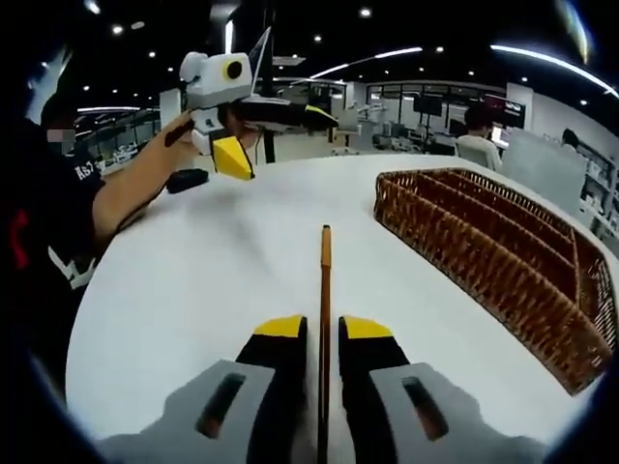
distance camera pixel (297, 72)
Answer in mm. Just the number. 4639
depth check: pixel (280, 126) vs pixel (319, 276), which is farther pixel (280, 126)
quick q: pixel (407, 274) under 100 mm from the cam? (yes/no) No.
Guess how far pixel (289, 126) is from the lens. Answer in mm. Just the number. 228
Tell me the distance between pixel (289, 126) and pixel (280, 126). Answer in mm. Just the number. 12
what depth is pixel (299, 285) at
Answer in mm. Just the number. 153
